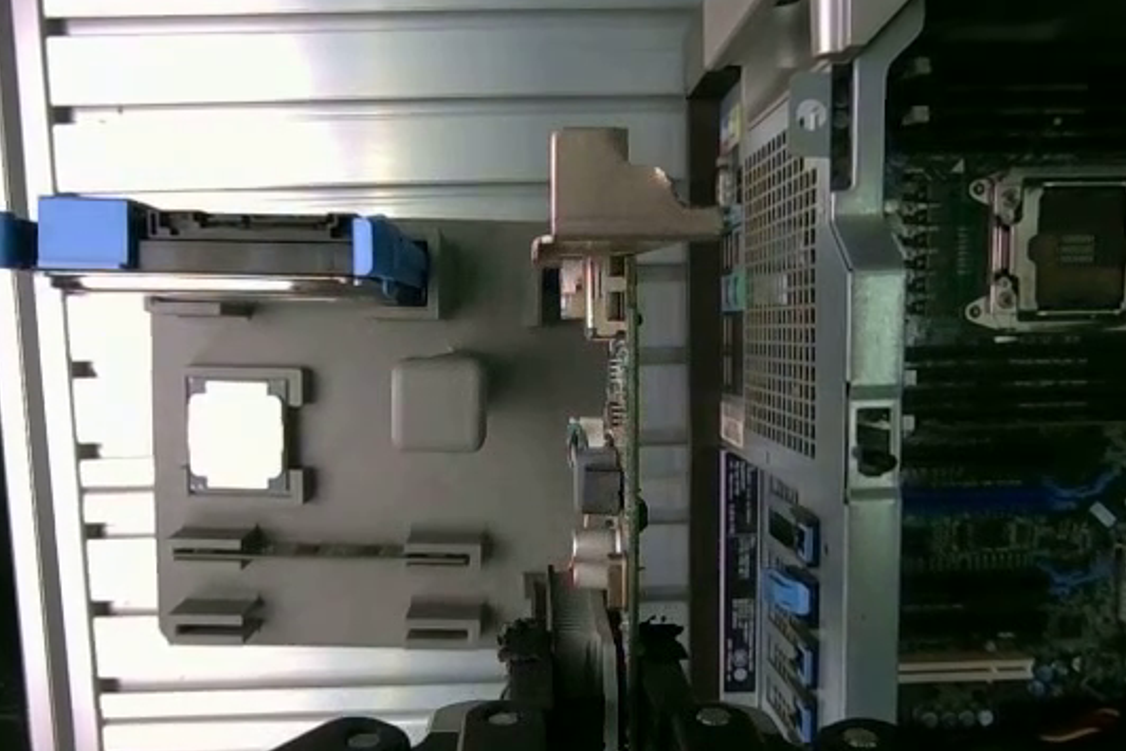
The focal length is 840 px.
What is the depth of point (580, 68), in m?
0.391
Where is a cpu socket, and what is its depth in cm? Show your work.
Position in the image: (1080, 235)
Endpoints: (1075, 170), (1075, 328)
Span in pixels = 328 - 170 = 158 px
True span ≈ 7.3 cm
Distance = focal length · true span / span in pixels = 840 · 7.3 / 158 = 38.8 cm
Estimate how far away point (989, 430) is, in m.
0.390
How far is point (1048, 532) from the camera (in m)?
0.398
